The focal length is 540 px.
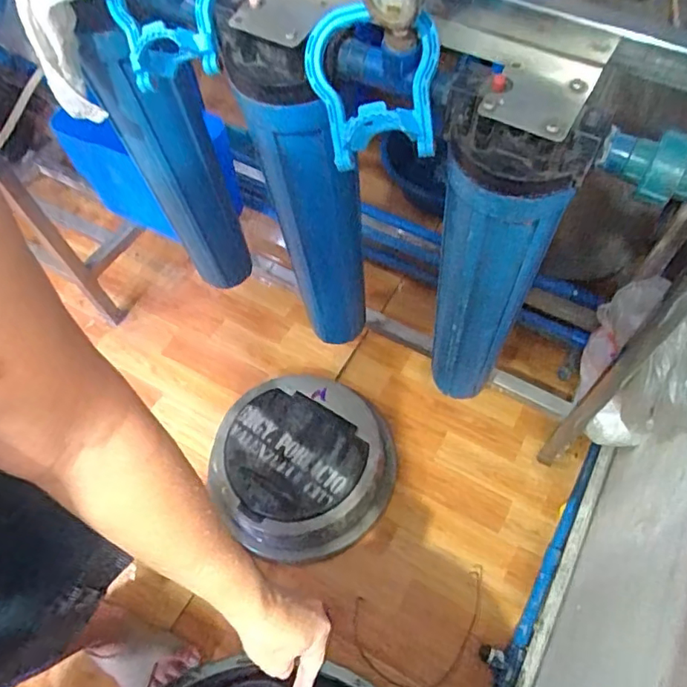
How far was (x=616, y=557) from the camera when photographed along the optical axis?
31.71 inches

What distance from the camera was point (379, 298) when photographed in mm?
1495

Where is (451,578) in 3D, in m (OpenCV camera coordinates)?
(0.215, 0.466, 1.045)

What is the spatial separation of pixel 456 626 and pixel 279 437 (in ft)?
1.64

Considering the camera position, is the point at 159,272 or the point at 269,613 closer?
the point at 269,613

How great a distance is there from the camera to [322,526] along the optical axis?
1.01 meters

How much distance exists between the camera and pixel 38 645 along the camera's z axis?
0.68m

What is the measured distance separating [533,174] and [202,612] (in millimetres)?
997

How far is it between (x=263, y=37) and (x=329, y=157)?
0.13 metres

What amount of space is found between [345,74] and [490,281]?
0.860ft

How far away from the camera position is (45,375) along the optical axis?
28.4cm

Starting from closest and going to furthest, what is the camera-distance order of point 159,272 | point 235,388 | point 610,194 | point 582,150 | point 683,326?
point 582,150
point 683,326
point 610,194
point 235,388
point 159,272

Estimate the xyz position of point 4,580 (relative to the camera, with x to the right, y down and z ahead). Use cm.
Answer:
(-34.3, 24.1, 57.4)

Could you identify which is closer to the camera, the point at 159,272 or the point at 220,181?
the point at 220,181

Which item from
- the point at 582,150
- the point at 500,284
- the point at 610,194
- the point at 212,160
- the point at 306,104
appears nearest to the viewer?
the point at 582,150

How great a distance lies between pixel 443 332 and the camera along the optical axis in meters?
0.75

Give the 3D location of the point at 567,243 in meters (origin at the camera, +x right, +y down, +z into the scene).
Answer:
(0.482, -0.216, 1.121)

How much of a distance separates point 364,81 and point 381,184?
1175 millimetres

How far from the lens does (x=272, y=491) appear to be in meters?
1.03

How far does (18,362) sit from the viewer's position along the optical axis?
270mm

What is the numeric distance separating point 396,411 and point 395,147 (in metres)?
0.69

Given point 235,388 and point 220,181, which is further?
point 235,388

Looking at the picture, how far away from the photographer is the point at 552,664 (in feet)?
2.75
